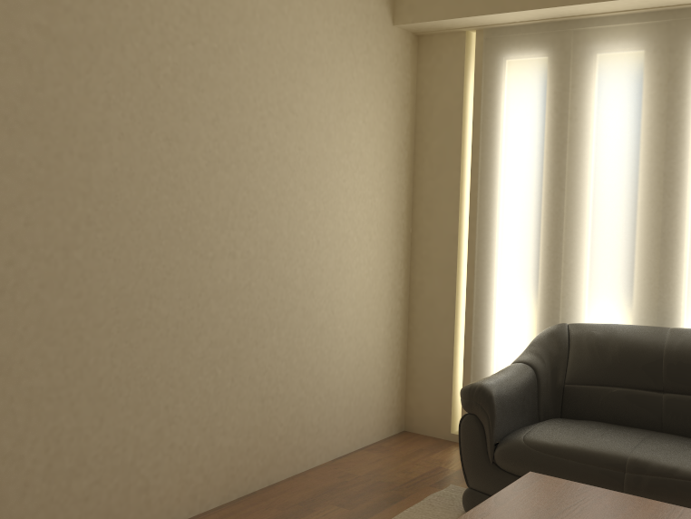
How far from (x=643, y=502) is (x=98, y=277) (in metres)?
2.26

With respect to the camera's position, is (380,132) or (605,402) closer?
(605,402)

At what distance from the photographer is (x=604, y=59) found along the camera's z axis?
4.44 m

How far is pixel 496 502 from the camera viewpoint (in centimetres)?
281

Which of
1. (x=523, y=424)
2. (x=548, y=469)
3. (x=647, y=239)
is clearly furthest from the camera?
(x=647, y=239)

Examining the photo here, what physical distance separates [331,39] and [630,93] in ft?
5.53

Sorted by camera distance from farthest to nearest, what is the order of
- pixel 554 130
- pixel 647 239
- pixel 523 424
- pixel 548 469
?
1. pixel 554 130
2. pixel 647 239
3. pixel 523 424
4. pixel 548 469

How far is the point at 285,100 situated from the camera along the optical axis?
417cm

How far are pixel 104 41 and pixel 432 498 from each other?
2.68 m

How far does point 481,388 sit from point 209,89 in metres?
1.91

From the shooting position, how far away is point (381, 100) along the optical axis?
4.88 meters

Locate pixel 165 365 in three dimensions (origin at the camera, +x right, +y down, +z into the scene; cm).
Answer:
(-80, 47, 365)

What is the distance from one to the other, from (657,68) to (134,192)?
282 cm

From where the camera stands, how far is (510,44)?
15.7 feet

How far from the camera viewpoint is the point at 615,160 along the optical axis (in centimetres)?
443

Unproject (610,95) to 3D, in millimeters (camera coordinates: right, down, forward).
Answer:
(1486, -917, 4430)

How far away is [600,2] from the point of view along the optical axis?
164 inches

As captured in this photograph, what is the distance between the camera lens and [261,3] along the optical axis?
3975mm

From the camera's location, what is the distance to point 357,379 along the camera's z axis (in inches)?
192

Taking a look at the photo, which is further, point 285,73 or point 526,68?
point 526,68

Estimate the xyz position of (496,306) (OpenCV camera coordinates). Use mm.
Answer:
(925, 285, 4905)

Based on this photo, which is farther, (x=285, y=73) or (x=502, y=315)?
(x=502, y=315)

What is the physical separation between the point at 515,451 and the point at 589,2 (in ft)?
7.73
